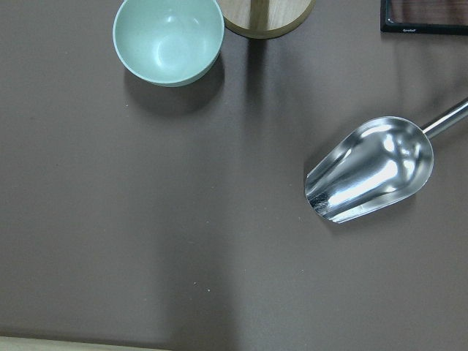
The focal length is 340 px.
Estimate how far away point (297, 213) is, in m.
0.42
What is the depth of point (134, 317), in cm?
41.6
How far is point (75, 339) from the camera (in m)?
0.42
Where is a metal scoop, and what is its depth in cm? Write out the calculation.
Pixel: (370, 170)
Opposite edges: (375, 118), (406, 197)
Size in the image = √((406 − 375)² + (197 − 118)²) = 85 px
Physical size ≈ 9.8 cm
Depth = focal length × physical size ÷ size in the image = 340 × 9.8 ÷ 85 = 39.2 cm
